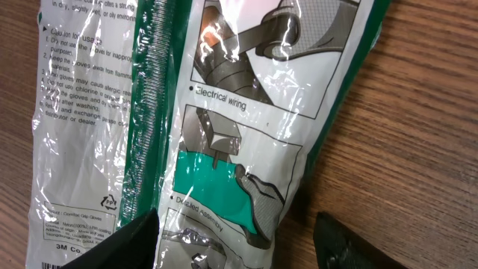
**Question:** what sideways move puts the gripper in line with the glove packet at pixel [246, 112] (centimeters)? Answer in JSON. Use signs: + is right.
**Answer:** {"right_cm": 0.3}

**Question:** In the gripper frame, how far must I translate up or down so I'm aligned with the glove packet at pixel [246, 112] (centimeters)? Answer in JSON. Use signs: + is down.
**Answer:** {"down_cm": -4.5}

